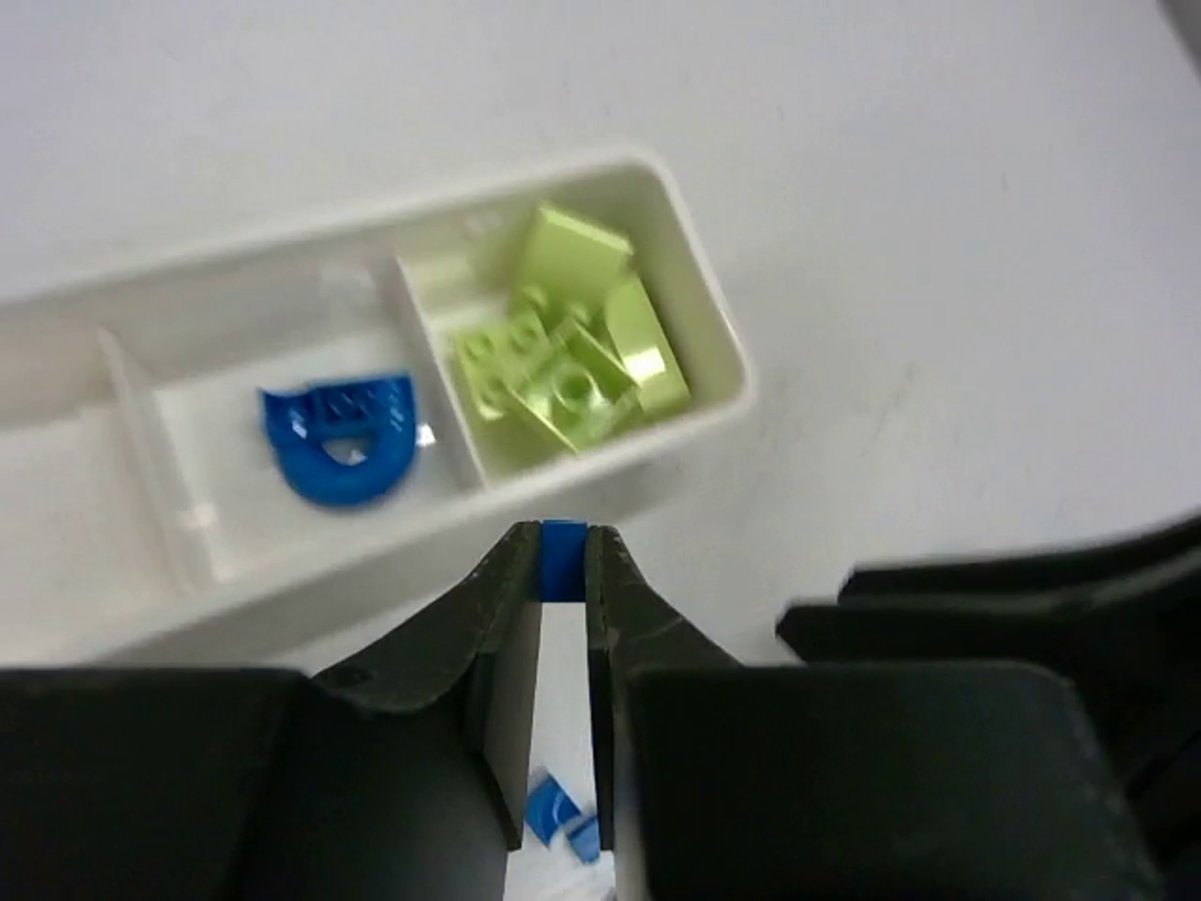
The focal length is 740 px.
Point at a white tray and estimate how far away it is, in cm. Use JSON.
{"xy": [152, 520], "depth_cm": 23.2}
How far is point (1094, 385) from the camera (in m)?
0.35
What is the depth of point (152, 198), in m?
0.26
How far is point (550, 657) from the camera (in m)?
0.26
